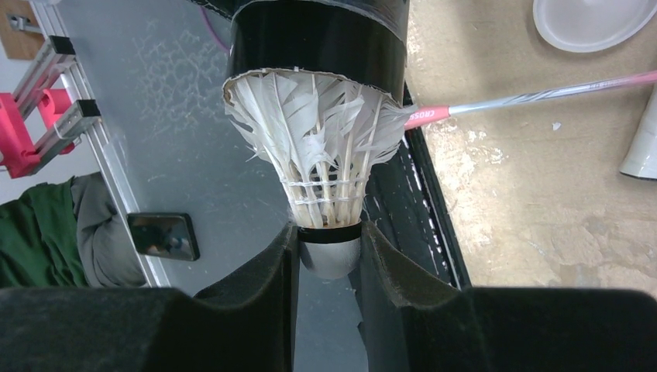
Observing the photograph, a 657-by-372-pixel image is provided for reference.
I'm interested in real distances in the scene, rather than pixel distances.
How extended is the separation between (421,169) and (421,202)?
0.032 metres

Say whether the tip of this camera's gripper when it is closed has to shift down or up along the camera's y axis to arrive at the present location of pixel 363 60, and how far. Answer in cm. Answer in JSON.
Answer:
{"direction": "up", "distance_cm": 5.6}

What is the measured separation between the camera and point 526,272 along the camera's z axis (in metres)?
0.284

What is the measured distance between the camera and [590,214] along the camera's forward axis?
0.812 feet

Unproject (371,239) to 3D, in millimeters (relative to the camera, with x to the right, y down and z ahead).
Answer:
(12, 16, 114)

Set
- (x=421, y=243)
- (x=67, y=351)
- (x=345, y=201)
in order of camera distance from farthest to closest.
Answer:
(x=421, y=243)
(x=345, y=201)
(x=67, y=351)

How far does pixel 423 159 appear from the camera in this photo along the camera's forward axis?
0.303 metres

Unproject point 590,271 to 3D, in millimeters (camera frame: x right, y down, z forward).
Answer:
(199, 62, 258)

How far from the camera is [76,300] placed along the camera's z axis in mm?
33

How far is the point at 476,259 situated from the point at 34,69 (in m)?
0.785

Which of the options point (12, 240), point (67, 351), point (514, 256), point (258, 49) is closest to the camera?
point (67, 351)

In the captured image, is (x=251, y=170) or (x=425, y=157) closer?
(x=425, y=157)

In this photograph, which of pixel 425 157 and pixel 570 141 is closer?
pixel 570 141

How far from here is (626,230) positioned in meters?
0.239

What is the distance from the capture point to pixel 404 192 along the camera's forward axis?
0.319m

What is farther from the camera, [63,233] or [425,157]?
[63,233]

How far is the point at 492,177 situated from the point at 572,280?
103 millimetres

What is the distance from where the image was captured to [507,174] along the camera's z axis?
27.1 centimetres

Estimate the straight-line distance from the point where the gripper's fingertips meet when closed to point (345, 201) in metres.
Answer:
0.027

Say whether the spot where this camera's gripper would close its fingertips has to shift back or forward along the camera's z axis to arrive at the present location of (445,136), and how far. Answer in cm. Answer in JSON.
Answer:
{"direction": "forward", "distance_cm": 13.9}

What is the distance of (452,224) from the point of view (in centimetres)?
30.7

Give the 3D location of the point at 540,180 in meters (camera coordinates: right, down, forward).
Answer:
(0.160, -0.009, 0.259)

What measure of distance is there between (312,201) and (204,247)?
0.437m

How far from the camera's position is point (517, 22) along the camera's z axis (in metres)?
0.239

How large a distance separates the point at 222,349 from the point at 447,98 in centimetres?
27.6

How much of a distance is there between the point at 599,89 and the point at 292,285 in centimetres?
22.4

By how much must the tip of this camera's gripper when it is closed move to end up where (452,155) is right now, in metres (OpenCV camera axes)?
(0.103, -0.046, 0.140)
